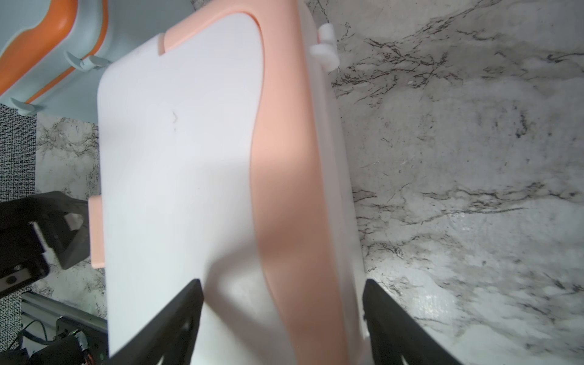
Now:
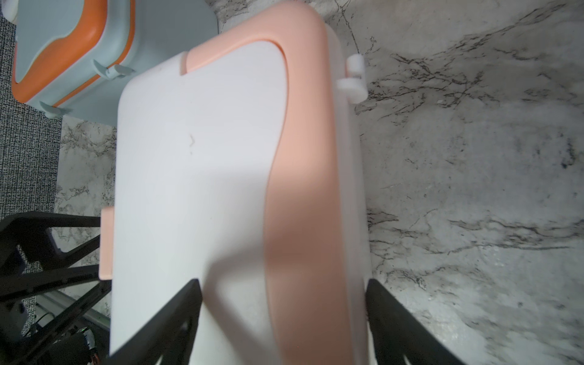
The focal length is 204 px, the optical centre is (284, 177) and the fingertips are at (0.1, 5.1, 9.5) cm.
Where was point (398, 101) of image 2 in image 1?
[373, 84]
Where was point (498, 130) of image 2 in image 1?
[462, 106]
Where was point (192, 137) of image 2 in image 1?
[175, 115]
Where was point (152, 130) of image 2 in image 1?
[132, 117]
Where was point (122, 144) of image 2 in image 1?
[104, 134]
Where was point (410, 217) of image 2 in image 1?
[387, 192]
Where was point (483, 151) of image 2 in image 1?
[449, 126]
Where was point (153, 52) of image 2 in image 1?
[129, 40]
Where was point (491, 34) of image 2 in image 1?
[453, 17]
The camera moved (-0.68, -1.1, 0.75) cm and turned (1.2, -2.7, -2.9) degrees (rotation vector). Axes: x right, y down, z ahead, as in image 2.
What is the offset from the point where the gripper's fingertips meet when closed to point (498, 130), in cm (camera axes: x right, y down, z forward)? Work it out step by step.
In image 1: (462, 106)
Lens distortion: small
With the camera's turn undone = (462, 106) rotated by (-1.2, 2.7, 2.9) degrees = (482, 117)
Shift in x = 482 − 498 = -16 px
Pixels from centre = 482 − 284 = 198 px
Depth = (focal length × move right − pixels from centre × move ahead) / shift = (204 × (-0.68) − 198 × 0.75) / (-16) = (-138.72 − 148.5) / (-16) = -287.22 / (-16) = 18.0 cm
Right of the camera ≈ 18.9 cm
Down from the camera ≈ -3.9 cm
From the fingertips = (right, down, depth) − fingertips = (18.9, -3.9, 18.0) − (0.1, 5.1, 9.5) = (18.8, -9.0, 8.5) cm
Between the fingers? no
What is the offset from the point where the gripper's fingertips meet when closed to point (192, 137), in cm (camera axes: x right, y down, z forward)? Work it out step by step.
In image 1: (175, 115)
Lens distortion: small, but non-square pixels can throw off triangulation
Depth ≈ 10.6 cm
Right of the camera ≈ -4.8 cm
Down from the camera ≈ -1.9 cm
From the fingertips = (right, down, depth) − fingertips = (-4.8, -1.9, 10.6) − (0.1, 5.1, 9.5) = (-4.9, -7.0, 1.1) cm
Between the fingers? no
